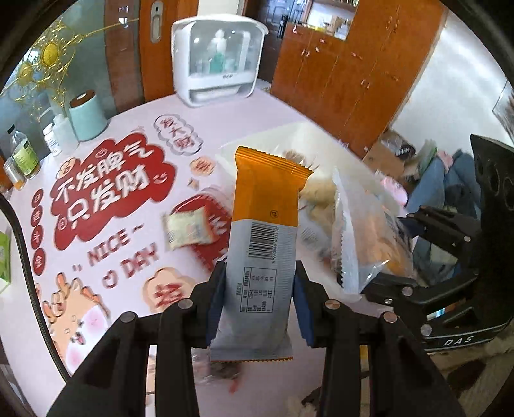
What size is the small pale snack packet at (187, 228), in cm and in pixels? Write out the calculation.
Actual span ≈ 7.2 cm
Endpoints: (166, 233), (209, 224)
Span in pixels = √((209 - 166)² + (233 - 224)²) = 44 px
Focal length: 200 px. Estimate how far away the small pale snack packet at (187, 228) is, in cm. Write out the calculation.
Depth = focal length · actual span / span in pixels = 200 · 7.2 / 44 = 32.7 cm
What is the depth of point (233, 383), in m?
0.20
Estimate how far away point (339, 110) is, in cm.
155.8
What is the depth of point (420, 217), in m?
0.14
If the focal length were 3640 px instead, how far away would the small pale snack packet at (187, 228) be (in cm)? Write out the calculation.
Depth = focal length · actual span / span in pixels = 3640 · 7.2 / 44 = 595.6 cm
